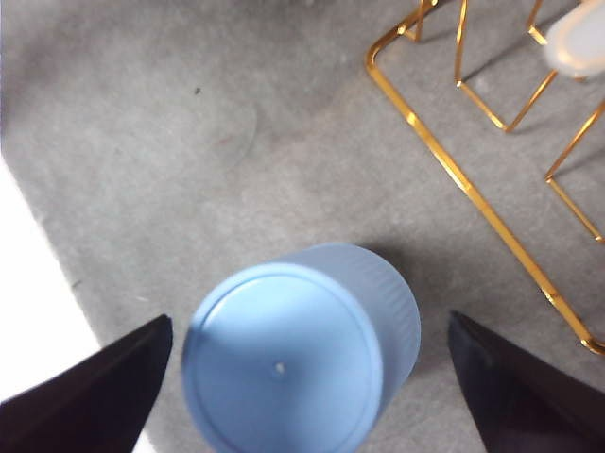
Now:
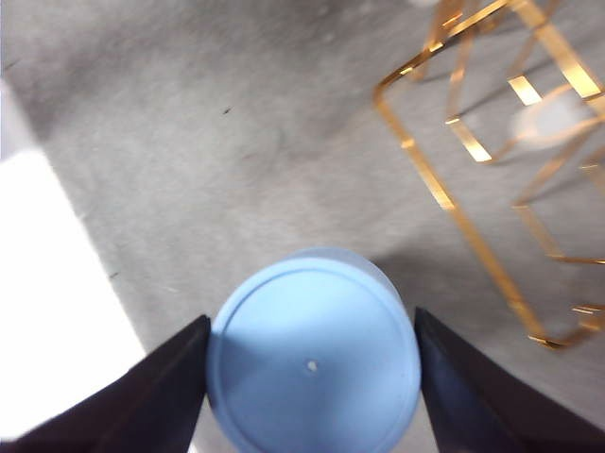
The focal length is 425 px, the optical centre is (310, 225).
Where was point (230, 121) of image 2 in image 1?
[202, 101]
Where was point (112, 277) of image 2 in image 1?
[75, 287]
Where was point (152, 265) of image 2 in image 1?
[119, 272]
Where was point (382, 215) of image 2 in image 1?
[382, 200]
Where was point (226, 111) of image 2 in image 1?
[197, 91]
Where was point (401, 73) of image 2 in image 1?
[397, 32]
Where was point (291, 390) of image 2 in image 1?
moved
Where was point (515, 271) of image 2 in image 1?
[548, 259]
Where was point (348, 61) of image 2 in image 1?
[335, 24]
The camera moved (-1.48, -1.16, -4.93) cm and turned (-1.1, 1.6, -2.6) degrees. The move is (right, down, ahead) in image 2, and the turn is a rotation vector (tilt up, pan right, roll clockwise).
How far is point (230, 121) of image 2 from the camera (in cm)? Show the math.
In image 1: (202, 101)
Lens distortion: small
With the camera's turn undone = (202, 101) rotated by (1.1, -1.6, 2.6) degrees = (195, 86)
Parallax in x = 195 - 230 = -35 px
Pixels from centre = 195 - 310 = -115 px
Depth = (focal length × move right - pixels from centre × move ahead) / parallax = (425 × (-1.48) - (-115) × (-4.93)) / (-35) = (-629 - 566.95) / (-35) = -1195.95 / (-35) = 34.2 cm
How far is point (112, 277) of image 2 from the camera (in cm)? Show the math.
In image 1: (75, 287)
Lens distortion: small
With the camera's turn undone = (75, 287) rotated by (1.1, -1.6, 2.6) degrees = (57, 268)
Parallax in x = 57 - 112 = -55 px
Pixels from centre = 57 - 310 = -253 px
Depth = (focal length × move right - pixels from centre × move ahead) / parallax = (425 × (-1.48) - (-253) × (-4.93)) / (-55) = (-629 - 1247.29) / (-55) = -1876.29 / (-55) = 34.1 cm
